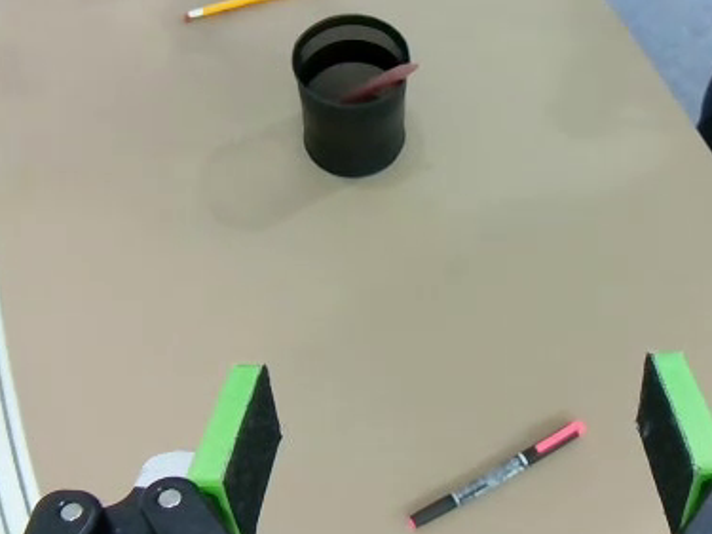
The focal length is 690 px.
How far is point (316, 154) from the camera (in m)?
0.53
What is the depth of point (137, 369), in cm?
44.8
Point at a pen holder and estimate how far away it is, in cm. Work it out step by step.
Pixel: (356, 139)
Edges: (351, 16), (351, 175)
Size in pixels = 175 - 16 = 159 px
Real size: about 12.1 cm
Depth = focal length * real size / size in pixels = 690 * 12.1 / 159 = 52.5 cm
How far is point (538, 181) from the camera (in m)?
0.55
